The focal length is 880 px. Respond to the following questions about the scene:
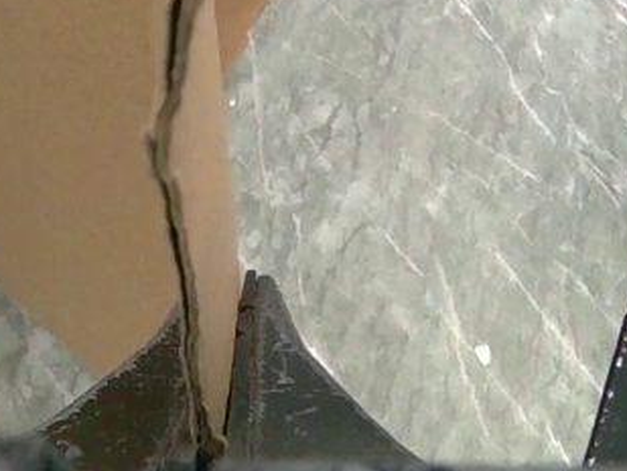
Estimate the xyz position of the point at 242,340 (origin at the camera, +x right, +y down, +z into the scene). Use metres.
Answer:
(-0.009, 0.013, 0.110)

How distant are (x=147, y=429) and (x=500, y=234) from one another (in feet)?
1.395

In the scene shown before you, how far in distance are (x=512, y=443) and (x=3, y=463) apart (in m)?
0.437

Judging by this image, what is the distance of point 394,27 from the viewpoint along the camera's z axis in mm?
511

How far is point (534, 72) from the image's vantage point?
547mm

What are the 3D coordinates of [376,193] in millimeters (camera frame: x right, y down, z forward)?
(33, -22, 464)

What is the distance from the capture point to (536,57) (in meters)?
0.553

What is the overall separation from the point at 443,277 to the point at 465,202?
49 mm

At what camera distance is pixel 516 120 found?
526mm

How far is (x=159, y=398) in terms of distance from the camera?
90mm

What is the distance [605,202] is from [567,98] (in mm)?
70

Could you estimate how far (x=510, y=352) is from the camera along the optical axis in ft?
1.525

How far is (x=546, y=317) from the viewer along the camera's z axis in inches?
19.02

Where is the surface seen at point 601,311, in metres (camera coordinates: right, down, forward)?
(0.161, 0.042, 0.501)

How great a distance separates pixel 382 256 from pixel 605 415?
0.149m

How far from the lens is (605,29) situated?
1.936 ft

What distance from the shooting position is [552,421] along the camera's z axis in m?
0.462
